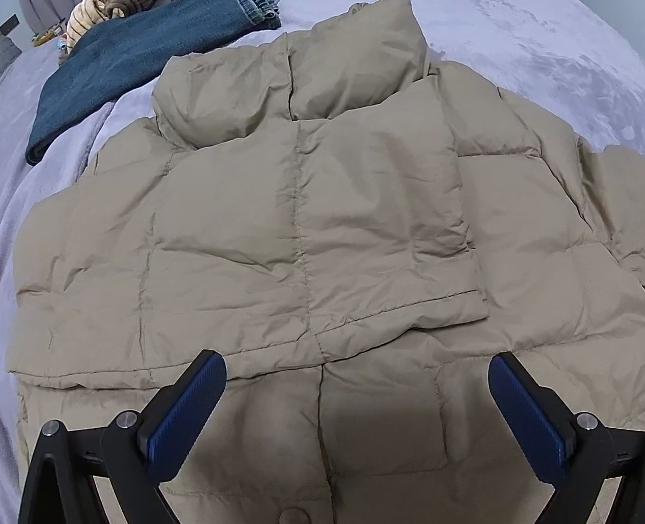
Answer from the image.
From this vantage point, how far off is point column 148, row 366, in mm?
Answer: 152 millimeters or so.
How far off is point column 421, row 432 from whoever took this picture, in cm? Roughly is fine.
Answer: Close to 13 centimeters.
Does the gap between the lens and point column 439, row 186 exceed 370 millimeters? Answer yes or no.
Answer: No.
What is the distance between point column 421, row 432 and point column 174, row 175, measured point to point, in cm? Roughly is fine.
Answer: 21 centimeters or so.
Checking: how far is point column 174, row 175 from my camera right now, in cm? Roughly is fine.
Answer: Roughly 20 centimeters from the viewpoint.
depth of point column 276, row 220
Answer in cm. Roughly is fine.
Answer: Depth: 17 centimeters.
